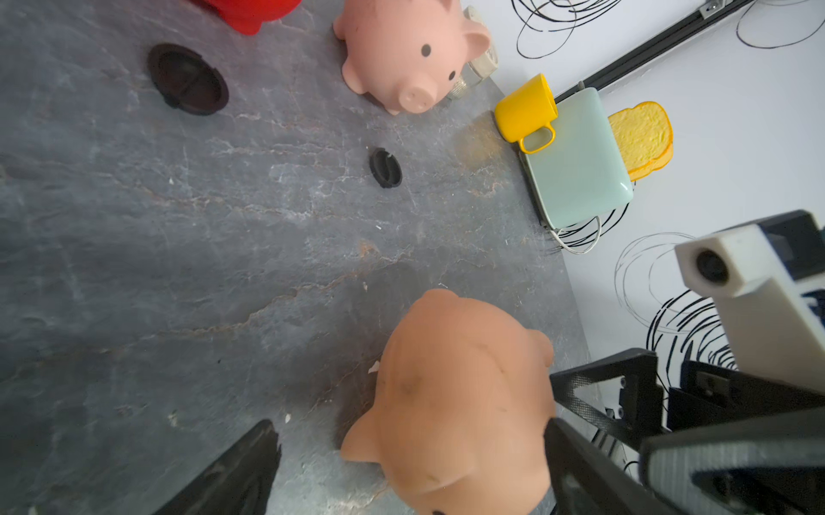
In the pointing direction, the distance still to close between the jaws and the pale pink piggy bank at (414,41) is 19.9 cm.
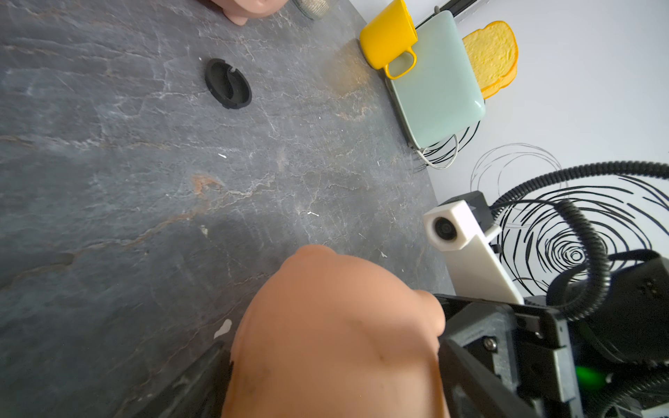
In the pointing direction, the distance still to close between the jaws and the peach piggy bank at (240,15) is 17.7 cm.
